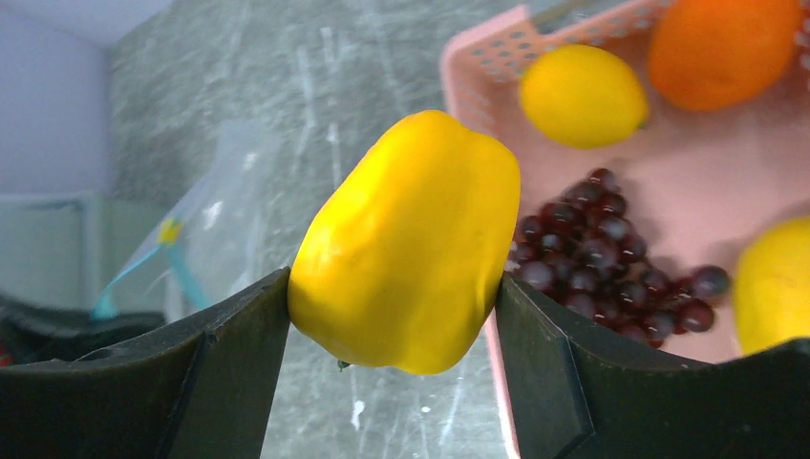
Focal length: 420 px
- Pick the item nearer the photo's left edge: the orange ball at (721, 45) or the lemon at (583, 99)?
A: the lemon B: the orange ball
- A
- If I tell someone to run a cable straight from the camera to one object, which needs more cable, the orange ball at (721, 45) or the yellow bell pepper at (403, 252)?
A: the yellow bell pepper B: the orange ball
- B
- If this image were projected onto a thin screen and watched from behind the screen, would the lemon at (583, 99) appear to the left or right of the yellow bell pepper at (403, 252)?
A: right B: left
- B
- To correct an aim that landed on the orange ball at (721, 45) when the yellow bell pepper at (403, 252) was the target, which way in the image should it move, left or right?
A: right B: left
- B
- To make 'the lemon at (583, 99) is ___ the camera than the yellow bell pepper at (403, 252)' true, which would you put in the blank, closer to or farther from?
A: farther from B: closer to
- A
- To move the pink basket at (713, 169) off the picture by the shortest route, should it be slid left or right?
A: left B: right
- B
